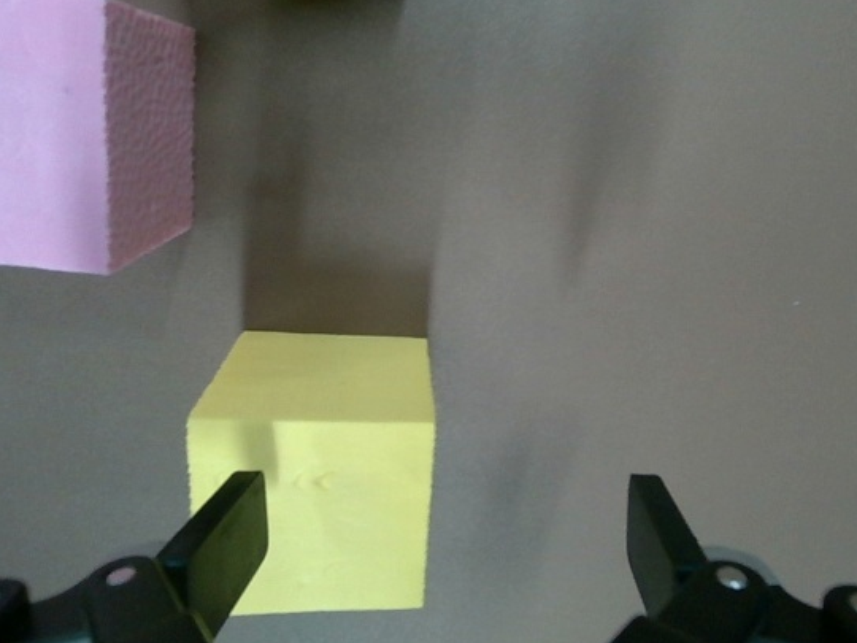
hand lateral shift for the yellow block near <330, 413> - left 3.0 cm
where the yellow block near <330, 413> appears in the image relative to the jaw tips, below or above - above
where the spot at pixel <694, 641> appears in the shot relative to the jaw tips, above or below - below
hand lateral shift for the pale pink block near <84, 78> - left 7.4 cm
